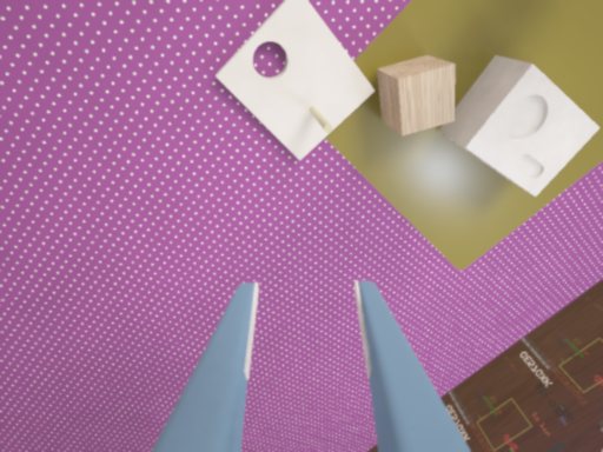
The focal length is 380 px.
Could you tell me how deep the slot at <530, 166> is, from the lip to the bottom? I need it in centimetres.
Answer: About 0.4 centimeters.
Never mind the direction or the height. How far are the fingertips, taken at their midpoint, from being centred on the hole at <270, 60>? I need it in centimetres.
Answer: About 4.1 centimeters.
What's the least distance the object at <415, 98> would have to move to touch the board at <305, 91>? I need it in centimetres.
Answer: About 0.7 centimeters.
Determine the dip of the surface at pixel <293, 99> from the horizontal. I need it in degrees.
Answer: About 0°.
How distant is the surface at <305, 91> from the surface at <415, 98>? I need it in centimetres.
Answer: About 9.4 centimeters.
